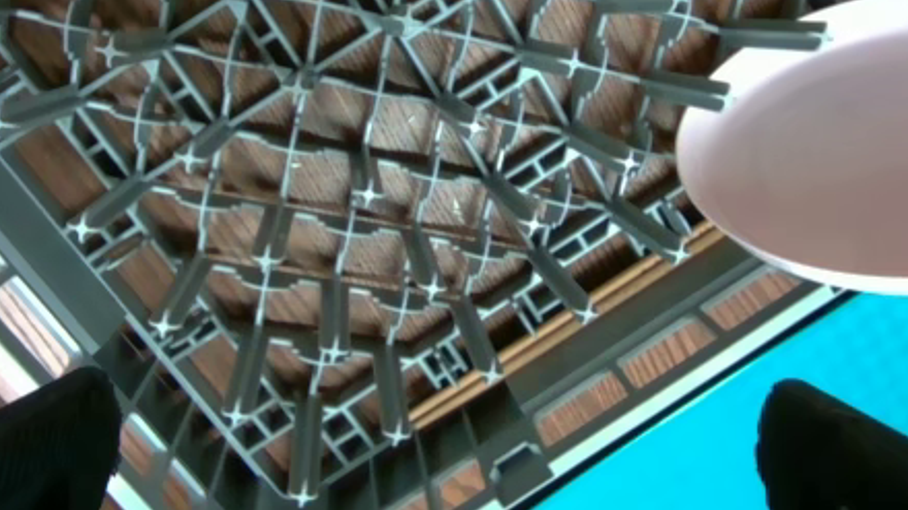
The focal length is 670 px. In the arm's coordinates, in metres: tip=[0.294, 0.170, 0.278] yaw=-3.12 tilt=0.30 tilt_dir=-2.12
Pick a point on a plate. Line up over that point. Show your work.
Plate: pixel (890, 166)
Going straight down, the gripper lands at: (355, 129)
Gap right in the image ≈ 0.218 m
Gap up in the image ≈ -0.001 m
Image right, in the arm's axes = (cos(yaw), sin(yaw)) = (cos(-3.12), sin(-3.12)) = (-1.000, -0.022)
Image up, in the arm's axes = (-sin(yaw), cos(yaw)) = (0.022, -1.000)
Move = gap right × image right + gap up × image up = 0.218 × (-1.000, -0.022) + (-0.001) × (0.022, -1.000) = (-0.218, -0.004) m
Target = tip + move = (0.294, 0.170) + (-0.218, -0.004) = (0.076, 0.166) m
Length of the move = √((-0.218)² + (-0.004)²) = 0.218 m
Lined up already (within 0.02 m)? 0.218 ≥ 0.02, so no
